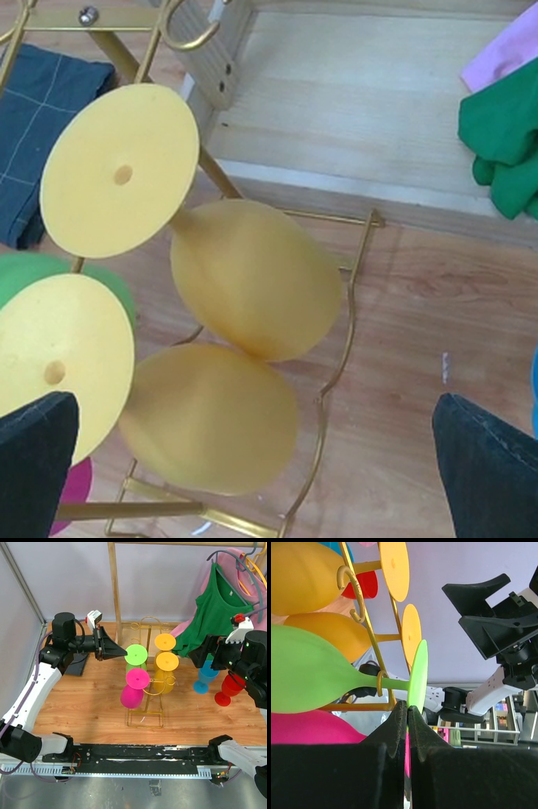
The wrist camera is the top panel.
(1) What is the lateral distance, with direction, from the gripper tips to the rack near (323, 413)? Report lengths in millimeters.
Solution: right 45
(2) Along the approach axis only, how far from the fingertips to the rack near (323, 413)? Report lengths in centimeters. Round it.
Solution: 21
